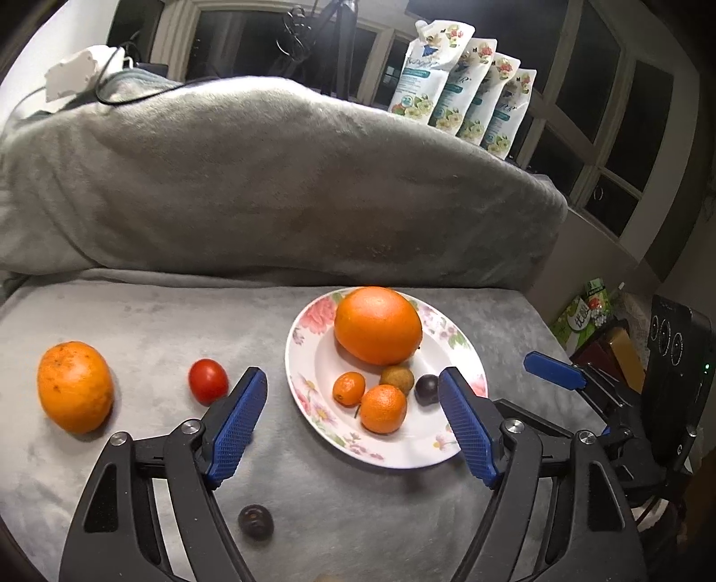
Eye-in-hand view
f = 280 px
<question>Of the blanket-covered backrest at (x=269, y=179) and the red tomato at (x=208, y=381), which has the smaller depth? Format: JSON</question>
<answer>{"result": "red tomato"}</answer>
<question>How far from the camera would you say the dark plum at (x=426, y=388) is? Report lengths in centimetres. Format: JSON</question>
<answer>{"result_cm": 21.9}</answer>
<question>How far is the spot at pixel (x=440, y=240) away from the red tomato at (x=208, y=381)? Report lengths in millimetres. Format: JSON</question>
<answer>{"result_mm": 295}</answer>
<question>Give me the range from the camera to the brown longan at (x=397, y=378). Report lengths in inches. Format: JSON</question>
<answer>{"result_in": 8.3}</answer>
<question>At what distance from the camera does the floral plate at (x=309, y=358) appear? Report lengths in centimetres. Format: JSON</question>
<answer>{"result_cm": 21.4}</answer>
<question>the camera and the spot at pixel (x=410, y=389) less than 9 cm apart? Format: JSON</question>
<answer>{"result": false}</answer>
